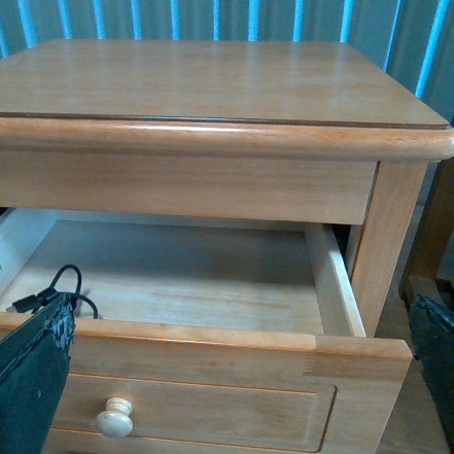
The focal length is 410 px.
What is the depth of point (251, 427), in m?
0.287
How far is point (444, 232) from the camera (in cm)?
74.8
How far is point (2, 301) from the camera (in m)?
0.426
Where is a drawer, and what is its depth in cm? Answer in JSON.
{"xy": [228, 333], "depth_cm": 25.3}
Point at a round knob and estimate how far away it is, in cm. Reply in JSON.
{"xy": [113, 422], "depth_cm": 27.0}
